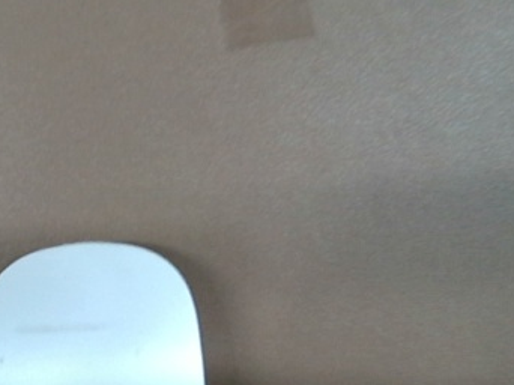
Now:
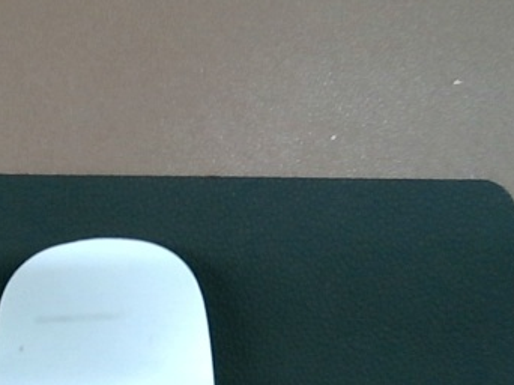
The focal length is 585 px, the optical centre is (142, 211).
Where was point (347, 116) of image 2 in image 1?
out of view
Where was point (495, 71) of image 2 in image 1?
out of view
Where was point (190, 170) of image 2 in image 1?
out of view
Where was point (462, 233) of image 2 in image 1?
out of view
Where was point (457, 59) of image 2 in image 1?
out of view
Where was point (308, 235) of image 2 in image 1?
out of view
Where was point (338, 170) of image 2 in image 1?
out of view
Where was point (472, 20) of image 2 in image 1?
out of view
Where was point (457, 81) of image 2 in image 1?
out of view
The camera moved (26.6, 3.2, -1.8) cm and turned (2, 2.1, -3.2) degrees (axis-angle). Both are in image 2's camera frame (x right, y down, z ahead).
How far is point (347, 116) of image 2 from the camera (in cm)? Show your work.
Match in image 1: out of view, so can't triangulate
Estimated depth ≈ 16.8 cm
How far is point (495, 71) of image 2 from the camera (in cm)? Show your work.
Match in image 1: out of view, so can't triangulate
Estimated depth ≈ 16.7 cm
